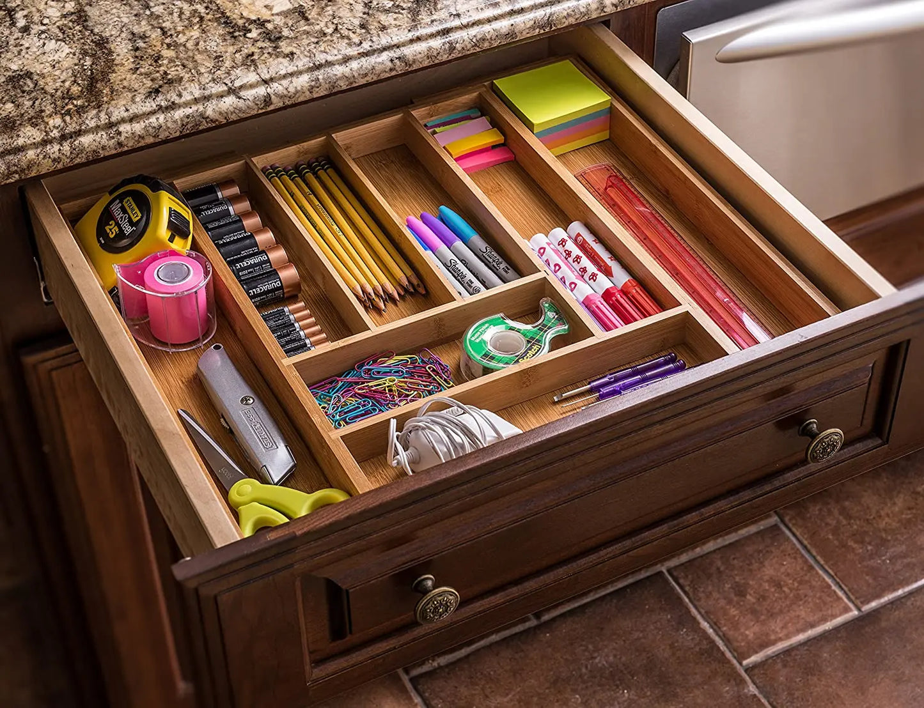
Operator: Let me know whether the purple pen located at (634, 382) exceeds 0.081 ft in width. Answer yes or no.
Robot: No
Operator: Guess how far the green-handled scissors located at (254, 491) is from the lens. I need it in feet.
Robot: 4.6
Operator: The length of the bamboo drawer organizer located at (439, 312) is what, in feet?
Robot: 1.9
